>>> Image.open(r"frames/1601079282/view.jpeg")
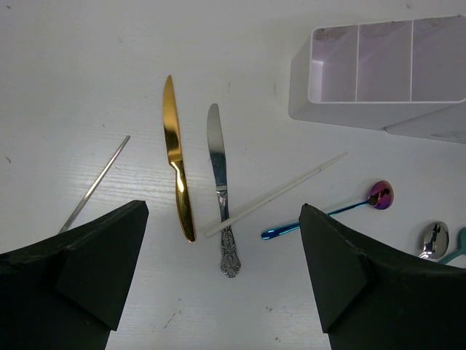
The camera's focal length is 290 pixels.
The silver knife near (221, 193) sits 376 millimetres from the camera.
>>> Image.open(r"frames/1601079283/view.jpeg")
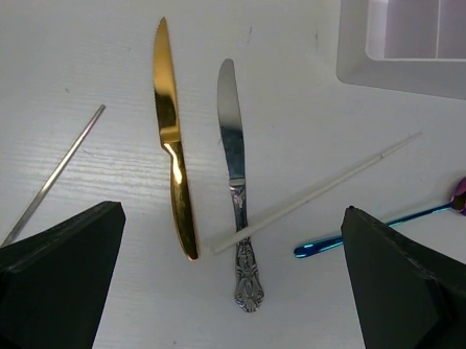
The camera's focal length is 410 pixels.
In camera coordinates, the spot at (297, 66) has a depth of 384 millimetres.
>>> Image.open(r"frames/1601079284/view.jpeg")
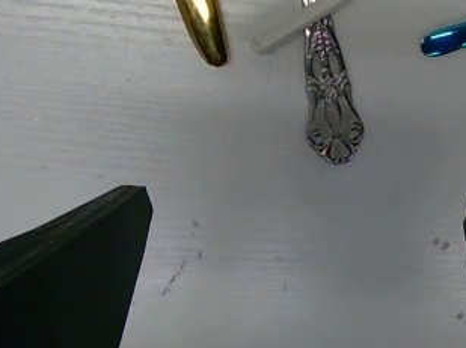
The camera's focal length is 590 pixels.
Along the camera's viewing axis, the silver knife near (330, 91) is 263 millimetres out.
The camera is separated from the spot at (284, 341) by 297 millimetres.
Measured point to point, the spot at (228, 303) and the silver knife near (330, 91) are 114 millimetres apart.
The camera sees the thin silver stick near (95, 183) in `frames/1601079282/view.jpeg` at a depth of 353 millimetres.
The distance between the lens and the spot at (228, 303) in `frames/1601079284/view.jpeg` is 293 millimetres.
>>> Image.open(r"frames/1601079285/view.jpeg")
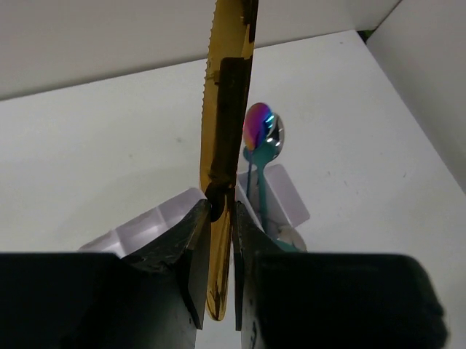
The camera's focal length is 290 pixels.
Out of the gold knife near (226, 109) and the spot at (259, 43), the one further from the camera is the spot at (259, 43).
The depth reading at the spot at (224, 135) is 121 millimetres.
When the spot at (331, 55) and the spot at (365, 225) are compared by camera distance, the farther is the spot at (331, 55).
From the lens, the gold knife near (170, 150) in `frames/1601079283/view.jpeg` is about 365 millimetres away.
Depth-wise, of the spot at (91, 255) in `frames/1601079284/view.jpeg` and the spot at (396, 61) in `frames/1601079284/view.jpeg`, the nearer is the spot at (91, 255) in `frames/1601079284/view.jpeg`.
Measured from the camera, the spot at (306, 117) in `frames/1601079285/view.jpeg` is 562 millimetres away.
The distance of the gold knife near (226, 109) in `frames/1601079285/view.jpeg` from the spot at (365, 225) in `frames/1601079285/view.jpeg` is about 479 millimetres.
